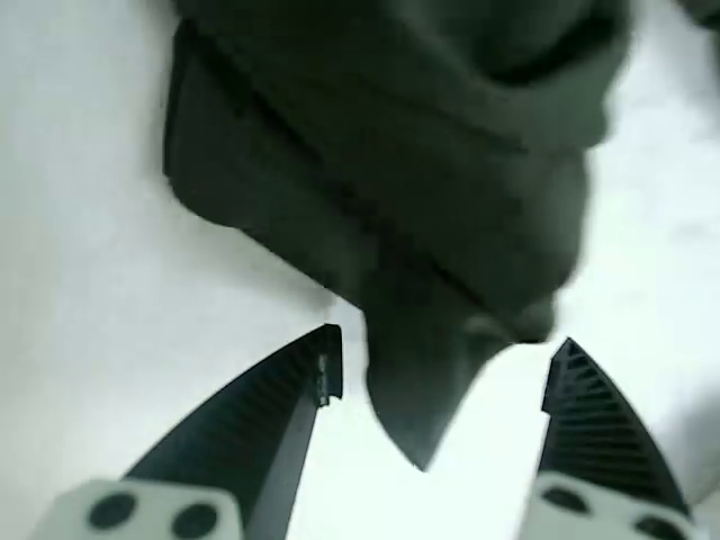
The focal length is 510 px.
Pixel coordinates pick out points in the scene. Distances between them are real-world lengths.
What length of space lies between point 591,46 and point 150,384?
0.404ft

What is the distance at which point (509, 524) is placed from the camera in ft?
0.513

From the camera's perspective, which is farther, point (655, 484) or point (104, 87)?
point (104, 87)

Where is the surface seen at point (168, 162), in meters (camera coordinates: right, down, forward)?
(-0.044, -0.023, 0.109)

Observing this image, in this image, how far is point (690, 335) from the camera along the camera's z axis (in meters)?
0.138

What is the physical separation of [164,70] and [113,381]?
7.8cm

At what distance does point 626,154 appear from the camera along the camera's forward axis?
0.392 feet

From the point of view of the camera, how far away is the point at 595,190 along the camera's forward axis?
12.2cm

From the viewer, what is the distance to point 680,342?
0.454 feet

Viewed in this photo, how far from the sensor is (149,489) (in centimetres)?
7.4

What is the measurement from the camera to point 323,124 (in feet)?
0.283

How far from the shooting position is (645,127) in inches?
4.62

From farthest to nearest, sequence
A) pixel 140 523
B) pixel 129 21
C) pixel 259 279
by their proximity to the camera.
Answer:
pixel 259 279 → pixel 129 21 → pixel 140 523

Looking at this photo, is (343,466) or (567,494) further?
(343,466)

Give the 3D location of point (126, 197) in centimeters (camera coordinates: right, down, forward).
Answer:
(-5.6, -1.7, 11.6)

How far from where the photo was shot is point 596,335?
13.6cm

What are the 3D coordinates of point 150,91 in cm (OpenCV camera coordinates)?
(-4.7, -3.8, 10.8)

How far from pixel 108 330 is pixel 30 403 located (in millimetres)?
31

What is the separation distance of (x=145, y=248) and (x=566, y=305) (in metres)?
0.106

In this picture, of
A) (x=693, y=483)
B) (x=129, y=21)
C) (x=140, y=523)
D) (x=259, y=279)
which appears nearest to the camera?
(x=140, y=523)

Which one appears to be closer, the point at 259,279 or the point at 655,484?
the point at 655,484

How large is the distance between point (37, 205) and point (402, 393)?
0.093 m

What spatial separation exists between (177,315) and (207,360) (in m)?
0.014
